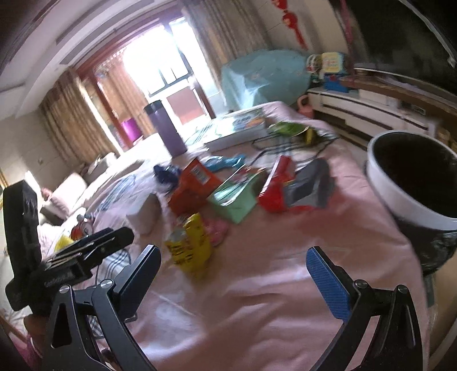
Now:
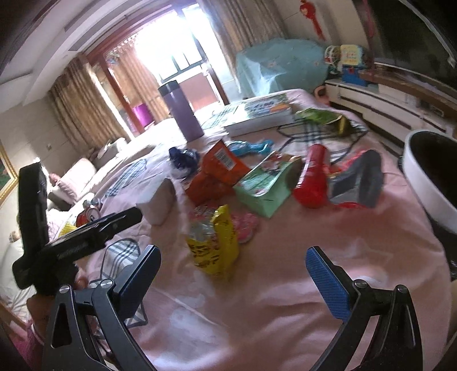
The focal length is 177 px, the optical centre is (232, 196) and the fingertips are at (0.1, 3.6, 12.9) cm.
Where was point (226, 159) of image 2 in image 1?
[201, 175]
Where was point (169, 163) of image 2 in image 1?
[154, 179]
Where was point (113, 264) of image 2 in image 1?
[107, 271]
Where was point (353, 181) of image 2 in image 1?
[311, 187]
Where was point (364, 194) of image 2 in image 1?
[323, 197]
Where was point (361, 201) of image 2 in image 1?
[320, 204]
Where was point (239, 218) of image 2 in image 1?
[212, 225]
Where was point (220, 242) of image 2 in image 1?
[192, 243]
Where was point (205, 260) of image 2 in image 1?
[180, 258]
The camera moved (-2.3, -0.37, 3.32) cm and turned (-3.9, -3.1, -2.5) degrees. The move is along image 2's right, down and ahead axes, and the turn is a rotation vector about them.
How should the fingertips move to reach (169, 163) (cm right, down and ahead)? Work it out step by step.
Same point in image 1: (154, 179)
Lens distortion: small
Corrected for the turn = (154, 179) rotated by (3.9, 3.1, 2.5) degrees = (166, 164)
Parallax in x = 166 - 169 = -3 px, too small to triangulate
Depth ≈ 27.6 cm
Right of the camera ≈ -10.3 cm
Down from the camera ≈ -5.4 cm
From the fingertips = (right, down, depth) - fingertips = (-10.3, -5.4, 27.6) - (0.1, 3.6, 12.9) = (-10.4, -9.0, 14.7) cm
Would closing now pinch that exact spot? no
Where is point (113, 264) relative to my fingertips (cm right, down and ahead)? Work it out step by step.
Same point in image 1: (107, 271)
Lens distortion: too large to triangulate
Depth ≈ 23.4 cm
Right of the camera ≈ -20.2 cm
Down from the camera ≈ 11.6 cm
From the fingertips = (right, down, depth) - fingertips = (-20.2, 11.6, 23.4) - (0.1, 3.6, 12.9) = (-20.3, 8.0, 10.5) cm
Would closing now pinch that exact spot? no
